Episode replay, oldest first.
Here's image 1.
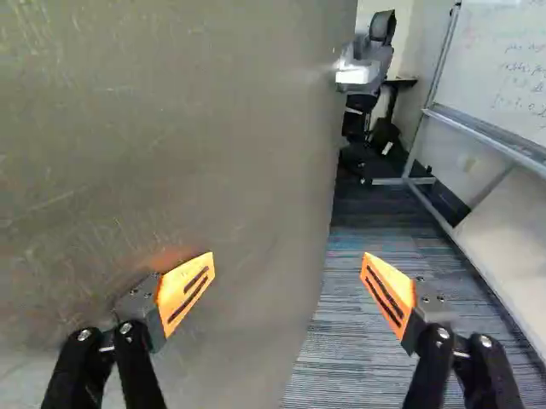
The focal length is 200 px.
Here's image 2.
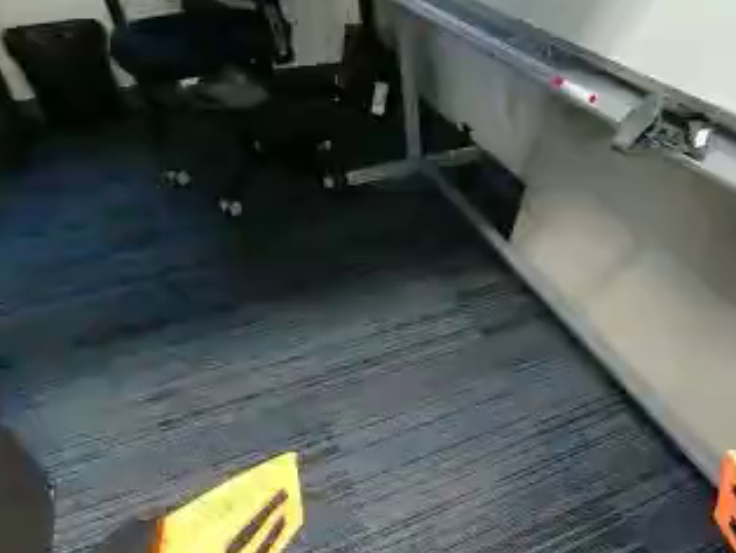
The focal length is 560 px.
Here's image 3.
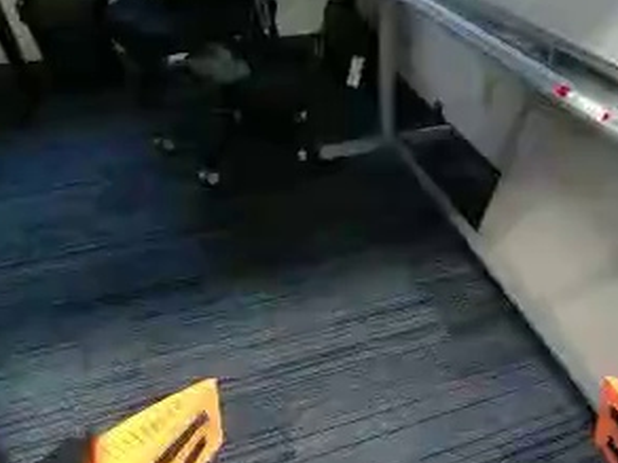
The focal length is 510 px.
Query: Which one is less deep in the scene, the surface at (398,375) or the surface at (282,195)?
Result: the surface at (398,375)
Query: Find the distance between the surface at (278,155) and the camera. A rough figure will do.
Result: 84 inches
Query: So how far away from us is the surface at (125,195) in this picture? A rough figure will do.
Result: 78 inches
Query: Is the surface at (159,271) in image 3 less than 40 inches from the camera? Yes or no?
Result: no
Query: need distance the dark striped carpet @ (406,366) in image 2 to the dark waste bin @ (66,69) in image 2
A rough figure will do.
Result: 89 inches
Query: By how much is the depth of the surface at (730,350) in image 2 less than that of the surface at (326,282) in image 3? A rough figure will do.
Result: 22 inches
